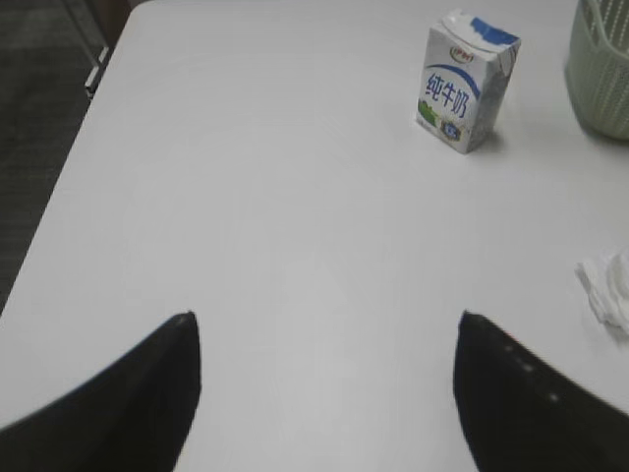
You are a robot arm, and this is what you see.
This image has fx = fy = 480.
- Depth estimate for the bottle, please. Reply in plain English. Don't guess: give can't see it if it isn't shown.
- can't see it
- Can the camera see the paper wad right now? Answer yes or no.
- Yes
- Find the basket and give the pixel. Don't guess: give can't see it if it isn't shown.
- column 601, row 69
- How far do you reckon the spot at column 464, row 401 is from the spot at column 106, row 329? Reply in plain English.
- From the spot at column 464, row 401 to the spot at column 106, row 329 it is 321 millimetres.
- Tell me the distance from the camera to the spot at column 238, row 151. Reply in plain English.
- The camera is separated from the spot at column 238, row 151 by 464 millimetres.
